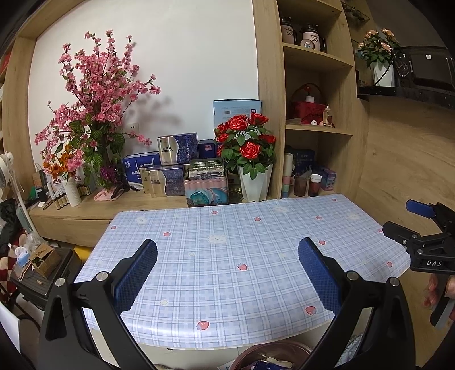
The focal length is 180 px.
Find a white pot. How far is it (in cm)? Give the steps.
Position in the image: (255, 189)
Opposite edges: (241, 184), (269, 182)
Size in pixels = √((269 - 241)² + (184 - 182)²) = 28 px
Actual size ≈ 13.7 cm
Distance = focal length × actual size / size in pixels = 180 × 13.7 / 28 = 88.1 cm
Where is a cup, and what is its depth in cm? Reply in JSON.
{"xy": [315, 179], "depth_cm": 85.2}
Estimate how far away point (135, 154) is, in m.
1.039
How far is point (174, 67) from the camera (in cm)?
84.3
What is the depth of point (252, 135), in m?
0.662
